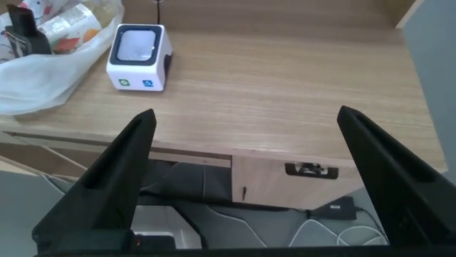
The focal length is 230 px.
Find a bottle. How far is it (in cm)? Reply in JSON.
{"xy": [27, 39], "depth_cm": 38.4}
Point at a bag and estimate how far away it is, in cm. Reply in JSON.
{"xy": [41, 78], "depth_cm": 39.7}
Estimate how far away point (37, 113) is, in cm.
43.6
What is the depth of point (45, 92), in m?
0.41
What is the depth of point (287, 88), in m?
0.46
